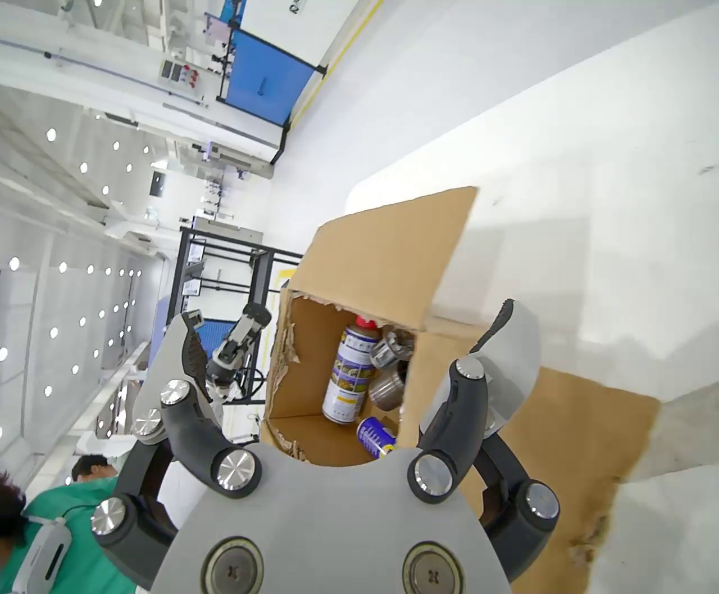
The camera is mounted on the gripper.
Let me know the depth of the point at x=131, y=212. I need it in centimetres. Depth: 497.3 cm.
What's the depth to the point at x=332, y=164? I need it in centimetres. Roughly 265.2 cm.
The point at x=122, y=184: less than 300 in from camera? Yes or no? yes
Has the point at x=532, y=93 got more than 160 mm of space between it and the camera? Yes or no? yes
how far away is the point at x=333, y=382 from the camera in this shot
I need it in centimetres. Roughly 42.2 cm.
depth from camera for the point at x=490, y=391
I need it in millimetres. Roughly 80 mm.
